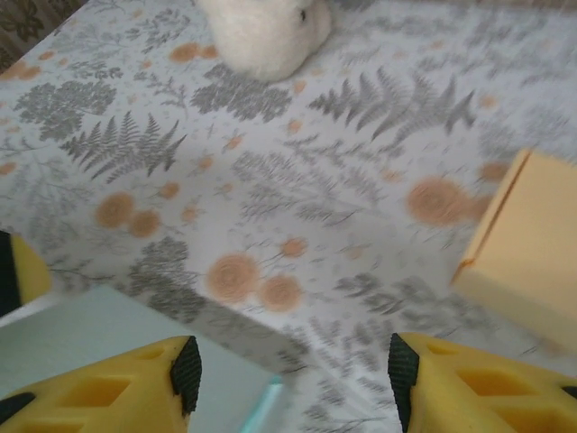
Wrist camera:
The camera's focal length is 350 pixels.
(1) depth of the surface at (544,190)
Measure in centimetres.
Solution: The surface at (544,190) sits about 22.3 centimetres away.
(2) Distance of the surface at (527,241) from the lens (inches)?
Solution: 8.2 inches, roughly.
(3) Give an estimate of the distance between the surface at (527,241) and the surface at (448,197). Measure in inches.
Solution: I'd say 3.1 inches.
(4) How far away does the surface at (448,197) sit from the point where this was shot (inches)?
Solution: Somewhere near 11.0 inches.
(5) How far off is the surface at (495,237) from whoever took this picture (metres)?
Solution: Looks like 0.214 metres.
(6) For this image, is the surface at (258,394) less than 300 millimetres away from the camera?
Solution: Yes
